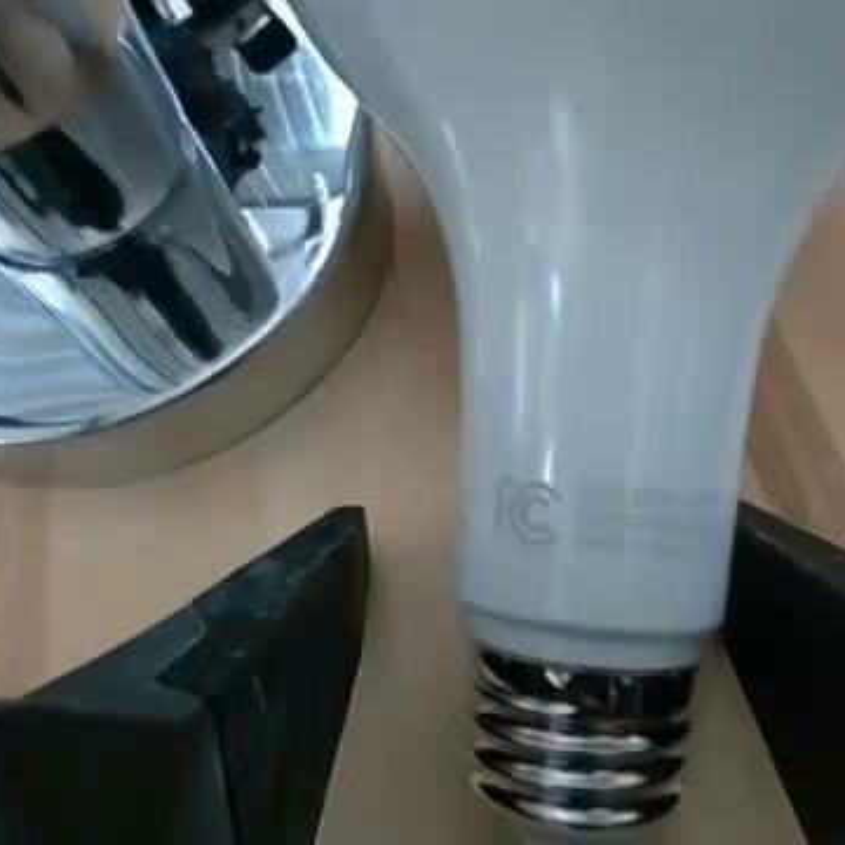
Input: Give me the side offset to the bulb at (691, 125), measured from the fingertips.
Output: Right by 1.1 cm.
